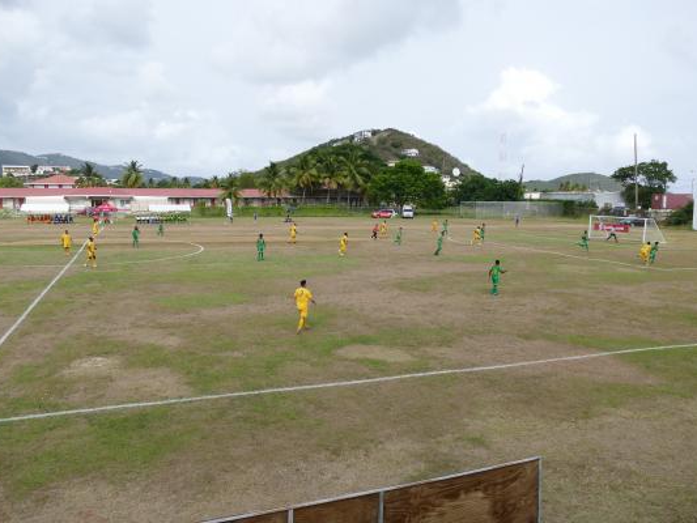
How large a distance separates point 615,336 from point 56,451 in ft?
48.8

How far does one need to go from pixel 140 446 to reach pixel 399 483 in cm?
426

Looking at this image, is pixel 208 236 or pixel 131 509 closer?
pixel 131 509

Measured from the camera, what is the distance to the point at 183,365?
1267 cm

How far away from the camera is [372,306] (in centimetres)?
1963

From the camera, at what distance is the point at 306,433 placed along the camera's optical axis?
30.6 ft

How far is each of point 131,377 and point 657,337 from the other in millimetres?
14660

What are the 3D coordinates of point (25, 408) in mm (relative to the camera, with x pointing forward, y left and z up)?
(10033, 6175, -2813)

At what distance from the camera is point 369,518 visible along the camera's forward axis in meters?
4.82

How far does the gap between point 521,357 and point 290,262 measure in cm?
1927

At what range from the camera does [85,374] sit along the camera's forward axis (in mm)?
11939

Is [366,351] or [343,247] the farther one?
[343,247]

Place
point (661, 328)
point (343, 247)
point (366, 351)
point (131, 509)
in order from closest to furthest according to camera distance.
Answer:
1. point (131, 509)
2. point (366, 351)
3. point (661, 328)
4. point (343, 247)

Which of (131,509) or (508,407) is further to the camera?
(508,407)

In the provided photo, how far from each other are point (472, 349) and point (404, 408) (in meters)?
4.63

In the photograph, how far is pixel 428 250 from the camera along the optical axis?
3942 cm

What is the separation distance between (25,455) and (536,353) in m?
11.8

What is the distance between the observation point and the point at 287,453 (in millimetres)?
8590

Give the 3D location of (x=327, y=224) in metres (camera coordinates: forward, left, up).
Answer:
(72.01, 2.84, 5.02)

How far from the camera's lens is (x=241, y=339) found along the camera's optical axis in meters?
15.0

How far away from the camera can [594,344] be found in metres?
15.3

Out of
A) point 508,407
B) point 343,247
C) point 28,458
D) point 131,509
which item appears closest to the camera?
point 131,509

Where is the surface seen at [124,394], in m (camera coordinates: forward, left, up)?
(10.88, 4.61, -2.74)
